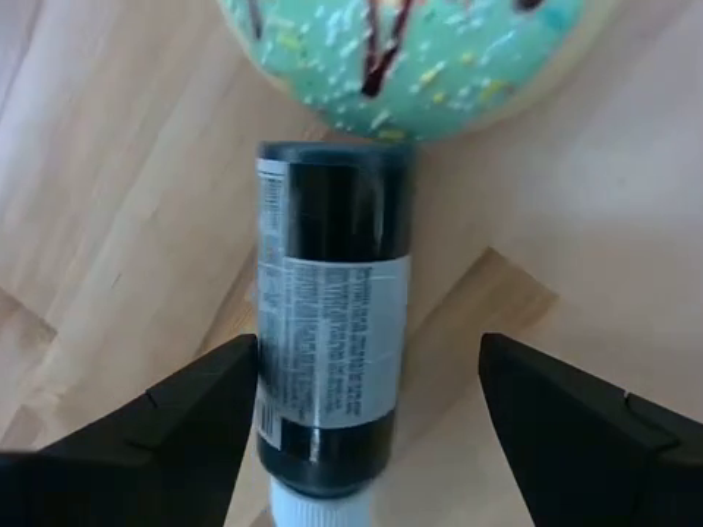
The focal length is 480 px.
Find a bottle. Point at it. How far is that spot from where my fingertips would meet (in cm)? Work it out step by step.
Where the fingertips would meet: pixel (373, 350), depth ≈ 11.0 cm
Bottle: pixel (336, 188), depth ≈ 9.0 cm
Ahead = object depth - fingertip depth = 9.0 - 11.0 = -2.0 cm
Right of the fingertips ≈ -0.9 cm
Down from the fingertips ≈ -3.4 cm
Distance = √(ahead² + right² + down²) = √((-2.0)² + (-0.9)² + (-3.4)²) = 4.0 cm
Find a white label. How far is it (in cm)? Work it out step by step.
Pixel: (330, 305)
Edges: (258, 294), (406, 294)
Apparent span = 406 - 258 = 148 px
Physical span ≈ 3.2 cm
Distance from the camera = focal length · physical span / apparent span = 480 · 3.2 / 148 = 10.4 cm
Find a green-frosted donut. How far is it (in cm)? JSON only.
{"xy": [404, 68], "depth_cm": 8.4}
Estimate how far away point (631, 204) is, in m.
0.110
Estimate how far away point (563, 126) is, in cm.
10.9
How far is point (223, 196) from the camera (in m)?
0.130
